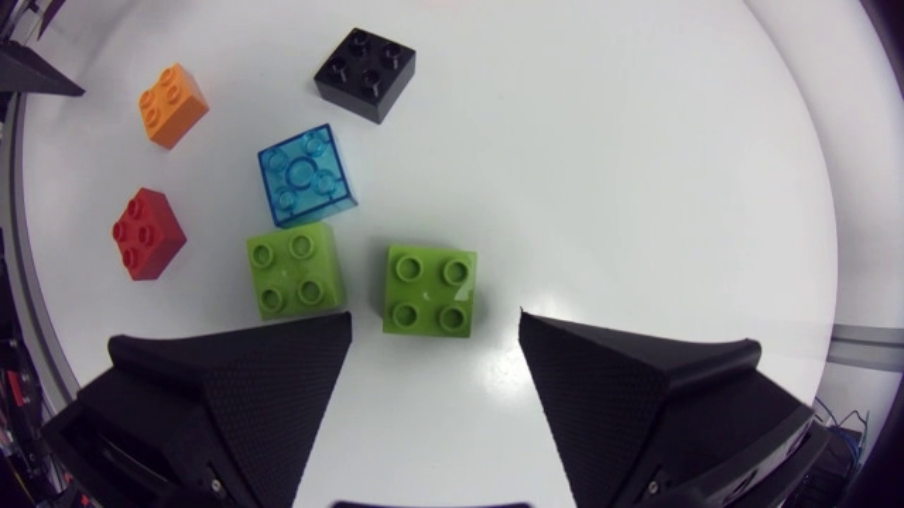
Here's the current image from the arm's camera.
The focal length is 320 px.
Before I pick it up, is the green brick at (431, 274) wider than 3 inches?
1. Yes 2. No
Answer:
2. No
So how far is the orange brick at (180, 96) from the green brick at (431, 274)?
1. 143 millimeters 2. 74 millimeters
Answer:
1. 143 millimeters
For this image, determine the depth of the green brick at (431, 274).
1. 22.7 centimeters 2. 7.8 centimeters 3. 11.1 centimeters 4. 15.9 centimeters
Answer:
3. 11.1 centimeters
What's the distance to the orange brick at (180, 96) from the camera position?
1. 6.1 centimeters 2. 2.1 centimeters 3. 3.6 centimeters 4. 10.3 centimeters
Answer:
4. 10.3 centimeters
